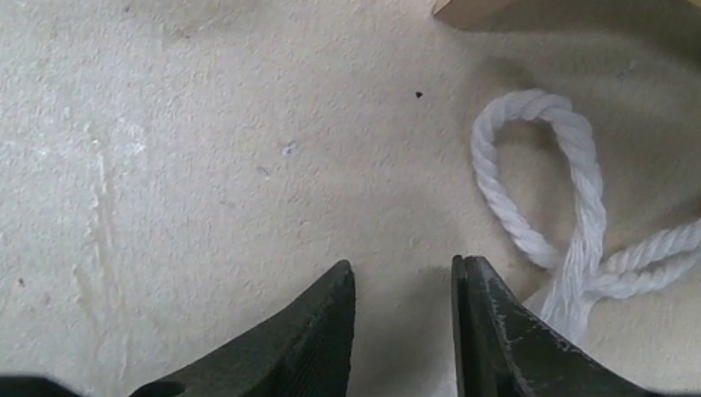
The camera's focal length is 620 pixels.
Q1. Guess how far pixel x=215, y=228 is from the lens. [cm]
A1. About 15.1 centimeters.

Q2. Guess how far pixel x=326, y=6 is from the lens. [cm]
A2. About 14.8 centimeters.

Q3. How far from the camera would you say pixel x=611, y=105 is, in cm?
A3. About 15.5 centimeters.

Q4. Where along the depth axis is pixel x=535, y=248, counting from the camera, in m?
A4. About 0.156 meters.

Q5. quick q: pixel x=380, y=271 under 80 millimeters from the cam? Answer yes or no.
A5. No.

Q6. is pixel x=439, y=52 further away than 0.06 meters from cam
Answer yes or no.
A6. Yes.

